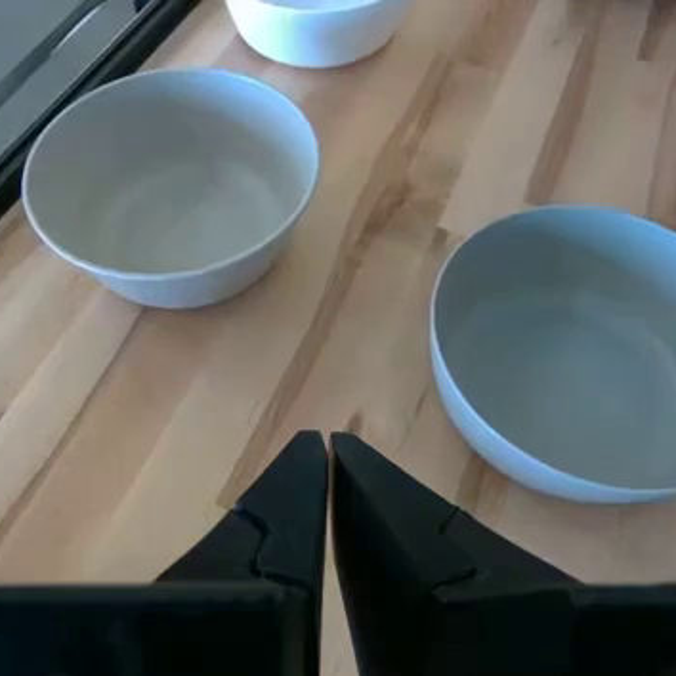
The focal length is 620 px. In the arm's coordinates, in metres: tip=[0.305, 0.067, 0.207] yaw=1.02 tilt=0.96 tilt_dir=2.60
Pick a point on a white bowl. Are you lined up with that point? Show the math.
White bowl: pixel (610, 369)
Spot straight below the gripper: (300, 661)
Error right in the image ≈ 0.177 m
Error up in the image ≈ 0.143 m
Image right, in the arm's axes = (cos(yaw), sin(yaw)) = (cos(1.02), sin(1.02)) = (0.523, 0.852)
Image up, in the arm's axes = (-sin(yaw), cos(yaw)) = (-0.852, 0.523)
Move = error right × image right + error up × image up = 0.177 × (0.523, 0.852) + 0.143 × (-0.852, 0.523) = (-0.029, 0.226) m
Target = tip + move = (0.305, 0.067) + (-0.029, 0.226) = (0.276, 0.293) m
Length of the move = √((-0.029)² + 0.226²) = 0.228 m
Lined up (within 0.02 m)? 0.228 ≥ 0.02, so no
